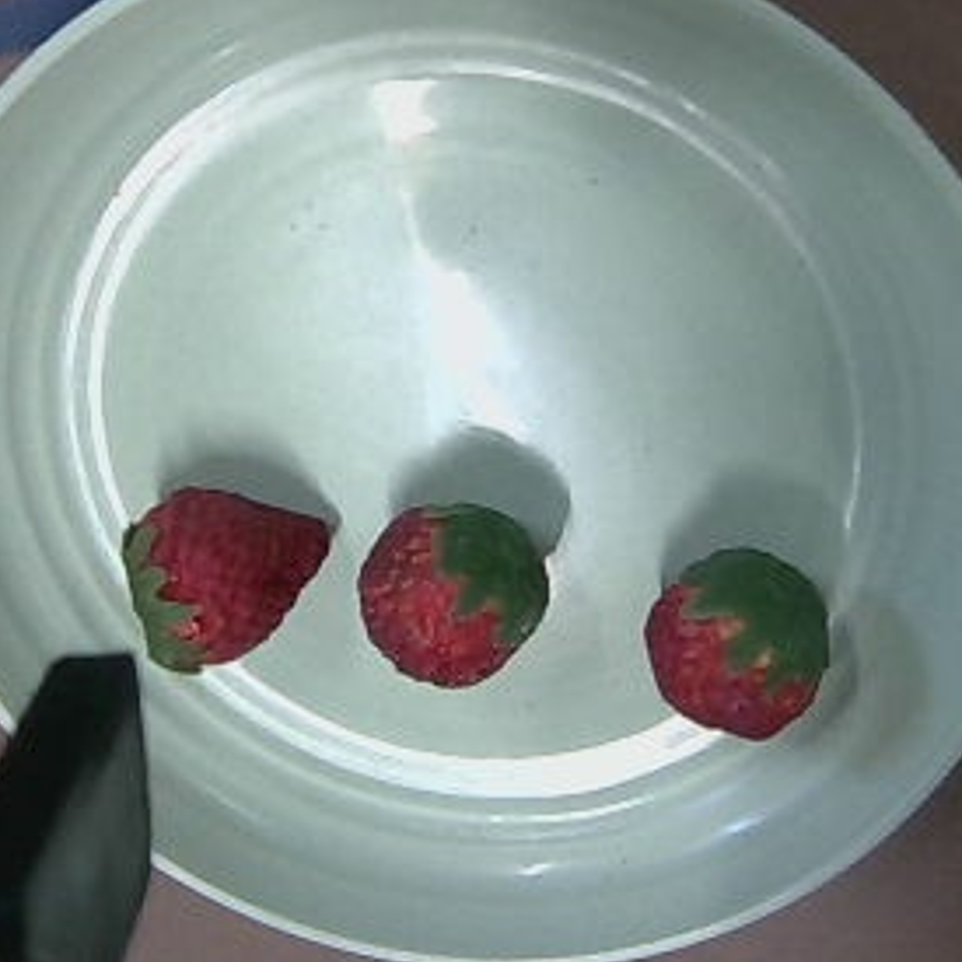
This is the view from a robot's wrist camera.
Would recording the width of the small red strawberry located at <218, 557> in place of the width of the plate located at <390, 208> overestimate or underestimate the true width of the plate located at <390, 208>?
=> underestimate
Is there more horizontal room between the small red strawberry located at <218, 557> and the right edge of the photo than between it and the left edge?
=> yes
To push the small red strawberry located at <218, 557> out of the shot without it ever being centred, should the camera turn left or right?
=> right
